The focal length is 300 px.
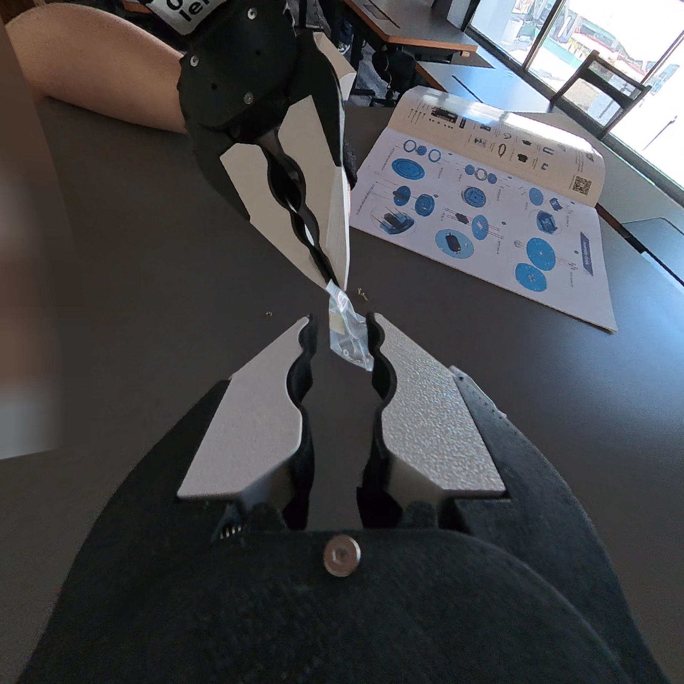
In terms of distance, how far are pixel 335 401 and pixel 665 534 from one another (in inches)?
8.82

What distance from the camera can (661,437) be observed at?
0.737 ft

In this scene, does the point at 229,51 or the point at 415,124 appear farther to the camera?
the point at 415,124

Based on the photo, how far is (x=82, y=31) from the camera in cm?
26.2

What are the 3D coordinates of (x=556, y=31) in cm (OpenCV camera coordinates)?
(213.6, -308.9, 302.2)

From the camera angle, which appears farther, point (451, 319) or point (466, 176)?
point (466, 176)

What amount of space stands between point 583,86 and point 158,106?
98.16 inches

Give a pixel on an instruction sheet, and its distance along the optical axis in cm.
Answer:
(494,217), 33.5 cm

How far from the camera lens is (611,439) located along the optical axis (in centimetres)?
21.6

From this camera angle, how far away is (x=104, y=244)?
227 mm

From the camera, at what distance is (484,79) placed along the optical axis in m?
1.821

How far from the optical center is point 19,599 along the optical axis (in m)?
0.127

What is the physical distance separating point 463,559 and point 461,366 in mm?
192

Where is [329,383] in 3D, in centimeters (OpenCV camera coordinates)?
(-0.8, 2.8, 20.1)

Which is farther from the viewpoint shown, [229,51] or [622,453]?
[622,453]

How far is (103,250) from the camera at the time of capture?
0.224 m

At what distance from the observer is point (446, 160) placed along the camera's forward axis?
0.374 meters

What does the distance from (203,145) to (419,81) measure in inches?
108.73
